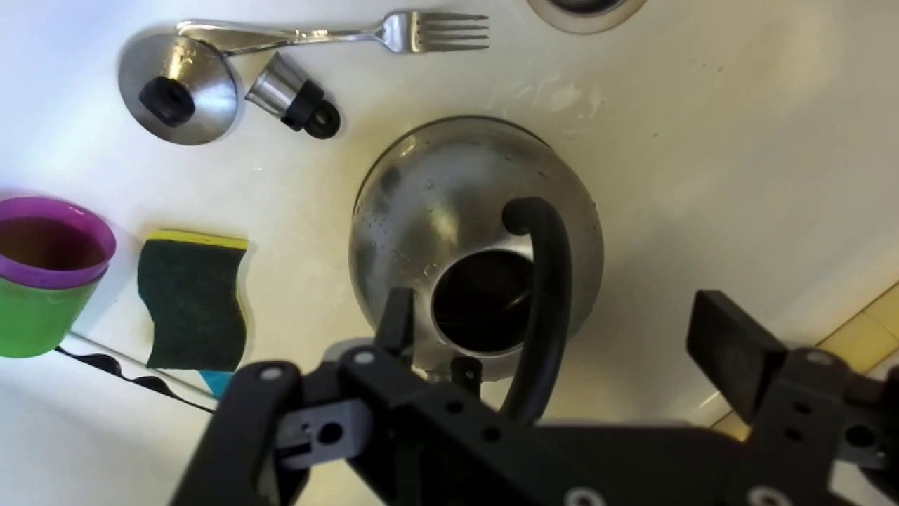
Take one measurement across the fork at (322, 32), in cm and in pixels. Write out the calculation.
Physical size ≈ 20.9 cm
Endpoints: (179, 34), (485, 31)
Size in the image = √((485 - 179)² + (34 - 31)²) = 306 px
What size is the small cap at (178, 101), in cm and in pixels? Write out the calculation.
Physical size ≈ 7.2 cm
Endpoints: (178, 36), (178, 143)
Size in the image = 143 - 36 = 107 px
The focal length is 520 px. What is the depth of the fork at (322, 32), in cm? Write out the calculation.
Distance from the camera = focal length · physical size / size in the image = 520 · 20.9 / 306 = 35.5 cm
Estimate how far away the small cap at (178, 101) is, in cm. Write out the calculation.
Distance from the camera = focal length · physical size / size in the image = 520 · 7.2 / 107 = 35.0 cm
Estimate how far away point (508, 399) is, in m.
0.231
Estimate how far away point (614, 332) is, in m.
0.468
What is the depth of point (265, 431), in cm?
9.1
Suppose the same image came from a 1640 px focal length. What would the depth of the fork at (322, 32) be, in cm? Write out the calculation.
Distance from the camera = focal length · physical size / size in the image = 1640 · 20.9 / 306 = 112.0 cm
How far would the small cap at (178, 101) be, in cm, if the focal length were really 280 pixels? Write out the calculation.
Distance from the camera = focal length · physical size / size in the image = 280 · 7.2 / 107 = 18.8 cm
